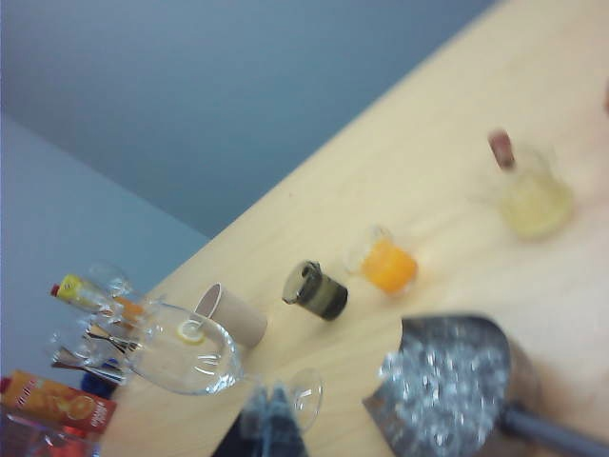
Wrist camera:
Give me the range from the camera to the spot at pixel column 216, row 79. ~1.96 meters
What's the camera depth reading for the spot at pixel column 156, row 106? ~2.11 meters
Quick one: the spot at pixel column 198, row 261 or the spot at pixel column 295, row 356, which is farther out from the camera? the spot at pixel column 198, row 261
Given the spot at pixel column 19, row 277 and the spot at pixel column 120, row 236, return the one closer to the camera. the spot at pixel column 19, row 277
